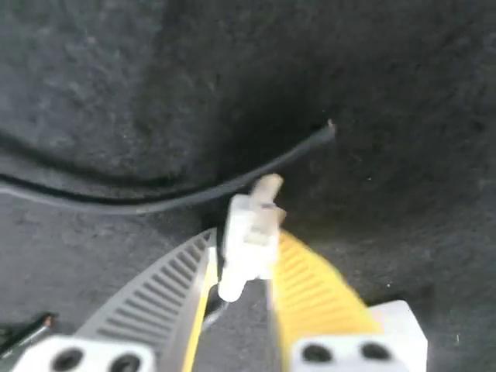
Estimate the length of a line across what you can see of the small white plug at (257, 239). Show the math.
True size ≈ 1.6 cm
Edge pixels: (225, 233), (278, 243)
Apparent size = √((278 − 225)² + (243 − 233)²) = 54 px
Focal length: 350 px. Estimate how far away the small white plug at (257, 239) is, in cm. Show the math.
Distance from the camera = focal length × true size ÷ apparent size = 350 × 1.6 ÷ 54 = 10.4 cm
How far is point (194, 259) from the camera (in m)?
0.103
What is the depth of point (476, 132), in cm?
10.4
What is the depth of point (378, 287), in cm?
14.0
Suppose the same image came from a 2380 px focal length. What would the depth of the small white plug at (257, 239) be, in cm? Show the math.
Distance from the camera = focal length × true size ÷ apparent size = 2380 × 1.6 ÷ 54 = 70.5 cm
